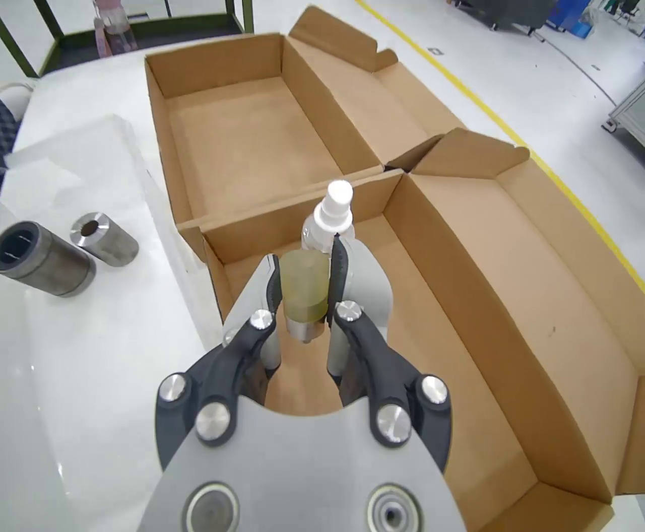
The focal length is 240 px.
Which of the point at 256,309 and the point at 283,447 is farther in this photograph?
the point at 256,309

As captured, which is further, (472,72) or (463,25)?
(463,25)

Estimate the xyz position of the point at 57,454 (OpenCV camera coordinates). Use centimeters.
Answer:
(-22.0, 17.0, 18.8)

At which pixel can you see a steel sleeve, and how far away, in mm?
[105,242], 225 mm

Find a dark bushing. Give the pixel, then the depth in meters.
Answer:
(46, 262), 0.206 meters

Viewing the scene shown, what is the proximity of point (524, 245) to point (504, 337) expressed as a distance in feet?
0.47

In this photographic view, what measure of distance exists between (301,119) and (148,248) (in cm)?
28.5

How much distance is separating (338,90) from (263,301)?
0.32 m

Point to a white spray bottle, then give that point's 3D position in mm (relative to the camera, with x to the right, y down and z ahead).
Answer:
[330, 216], at (12, -27, 153)

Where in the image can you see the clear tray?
(60, 151)

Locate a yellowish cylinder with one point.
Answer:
[303, 291]

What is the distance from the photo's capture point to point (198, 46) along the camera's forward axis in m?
0.34

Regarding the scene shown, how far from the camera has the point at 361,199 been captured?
0.847ft

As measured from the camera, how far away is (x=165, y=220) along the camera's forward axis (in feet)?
0.94

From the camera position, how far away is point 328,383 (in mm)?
222

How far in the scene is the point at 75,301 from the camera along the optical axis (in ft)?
0.80

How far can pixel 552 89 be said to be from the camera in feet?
6.16

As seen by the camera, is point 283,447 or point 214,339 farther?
point 214,339

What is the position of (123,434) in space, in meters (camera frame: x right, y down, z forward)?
(-0.161, 0.151, 0.199)

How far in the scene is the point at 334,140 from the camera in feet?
1.05

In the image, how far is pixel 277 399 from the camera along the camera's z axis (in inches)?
8.40

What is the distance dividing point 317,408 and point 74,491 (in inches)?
8.50
